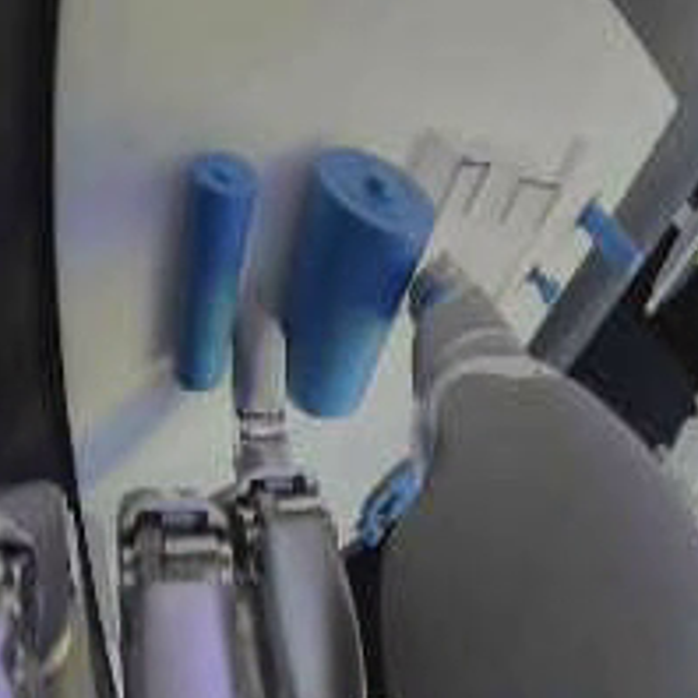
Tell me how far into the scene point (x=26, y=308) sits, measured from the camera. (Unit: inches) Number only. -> 3.6
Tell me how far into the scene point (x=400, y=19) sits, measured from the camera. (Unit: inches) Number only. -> 4.4
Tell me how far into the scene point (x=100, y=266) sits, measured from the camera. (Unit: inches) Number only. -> 3.8
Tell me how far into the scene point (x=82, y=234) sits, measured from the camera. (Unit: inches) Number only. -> 3.6
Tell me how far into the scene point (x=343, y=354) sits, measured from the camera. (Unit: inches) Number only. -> 5.1
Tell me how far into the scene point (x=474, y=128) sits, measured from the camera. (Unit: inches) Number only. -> 6.3
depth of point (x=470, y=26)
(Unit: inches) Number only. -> 5.1
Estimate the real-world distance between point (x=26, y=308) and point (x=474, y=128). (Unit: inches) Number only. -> 5.7
